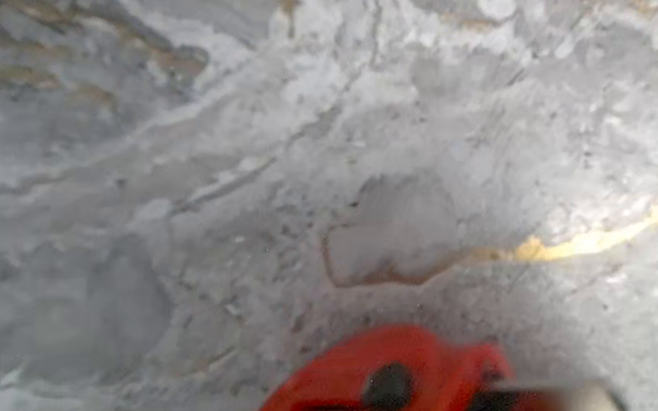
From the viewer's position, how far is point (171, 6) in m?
0.08

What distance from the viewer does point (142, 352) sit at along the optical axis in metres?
0.10

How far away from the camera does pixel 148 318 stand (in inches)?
3.67

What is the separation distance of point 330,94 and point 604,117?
41 millimetres

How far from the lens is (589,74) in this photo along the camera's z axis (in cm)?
7.7

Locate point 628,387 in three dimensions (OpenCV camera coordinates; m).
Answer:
(0.053, 0.030, 0.091)

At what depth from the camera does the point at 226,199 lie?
8.7cm

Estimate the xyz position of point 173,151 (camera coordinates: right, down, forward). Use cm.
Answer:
(-2.1, -0.7, 8.5)

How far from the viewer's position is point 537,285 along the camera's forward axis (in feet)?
0.28

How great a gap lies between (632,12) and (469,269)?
0.04 metres

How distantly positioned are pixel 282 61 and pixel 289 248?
0.03m

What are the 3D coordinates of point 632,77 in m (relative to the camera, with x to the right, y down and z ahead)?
(0.046, -0.018, 0.076)

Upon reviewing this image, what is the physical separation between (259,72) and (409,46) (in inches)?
0.83

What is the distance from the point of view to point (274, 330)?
9.2cm

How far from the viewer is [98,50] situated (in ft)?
0.27

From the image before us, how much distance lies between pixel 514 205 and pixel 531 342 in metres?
0.02

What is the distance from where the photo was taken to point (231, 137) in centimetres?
8.4

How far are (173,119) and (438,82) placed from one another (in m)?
0.04
